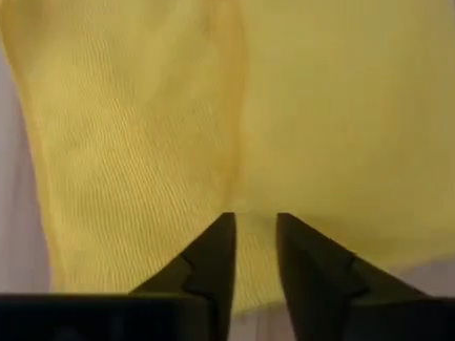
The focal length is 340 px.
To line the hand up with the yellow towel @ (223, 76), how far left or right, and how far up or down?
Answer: 1.4 cm to the left / 4.5 cm up.
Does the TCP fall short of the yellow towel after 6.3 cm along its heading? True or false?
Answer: False.
